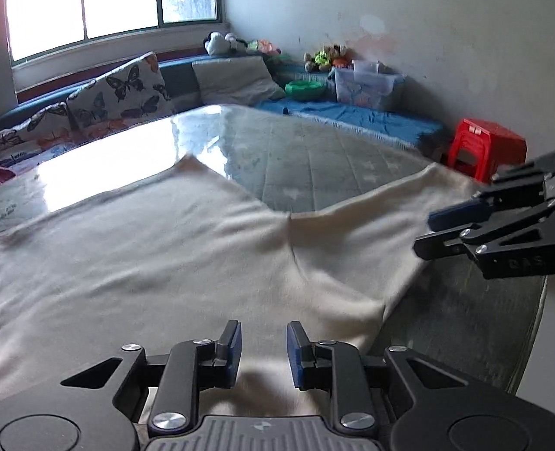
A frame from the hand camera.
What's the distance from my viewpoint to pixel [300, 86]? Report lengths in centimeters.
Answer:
208.9 cm
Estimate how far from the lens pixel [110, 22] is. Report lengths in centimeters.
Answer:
207.8 cm
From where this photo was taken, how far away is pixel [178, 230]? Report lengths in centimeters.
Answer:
27.2 cm
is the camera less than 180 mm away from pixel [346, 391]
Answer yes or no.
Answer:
yes
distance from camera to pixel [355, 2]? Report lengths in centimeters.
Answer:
184.3 cm
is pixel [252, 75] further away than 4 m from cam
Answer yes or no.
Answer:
no
